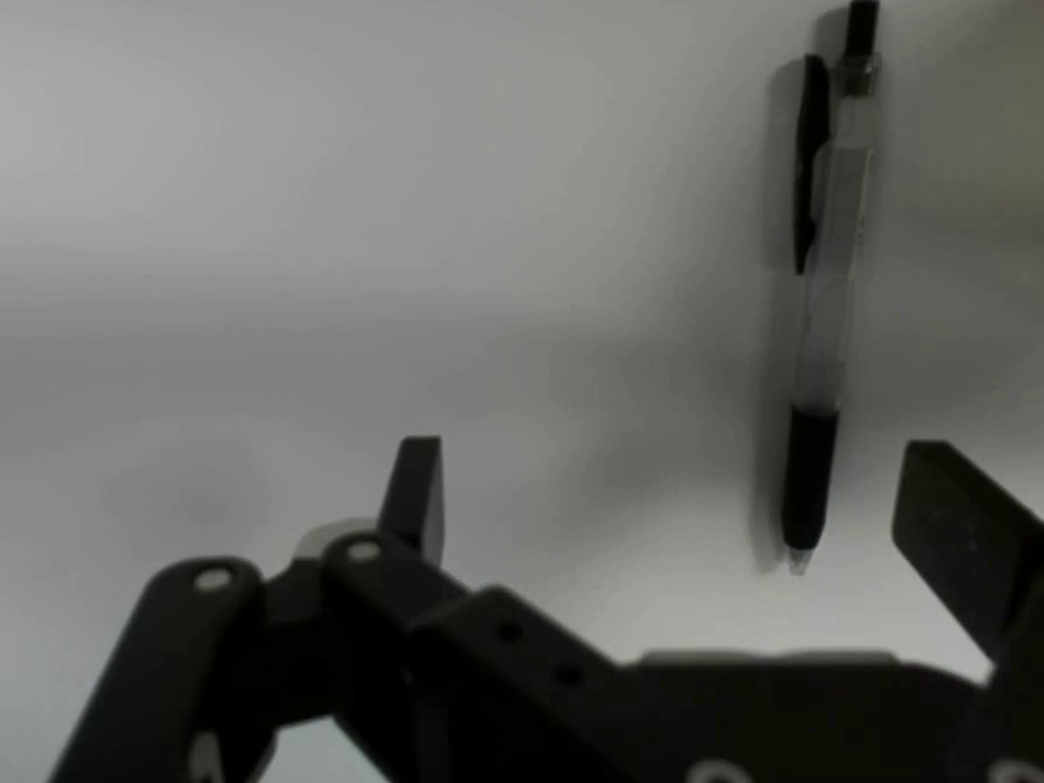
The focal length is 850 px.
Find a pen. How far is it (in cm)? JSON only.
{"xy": [833, 150], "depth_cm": 17.1}
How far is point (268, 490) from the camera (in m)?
0.224
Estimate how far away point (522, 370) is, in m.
0.205
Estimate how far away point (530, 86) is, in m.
0.176
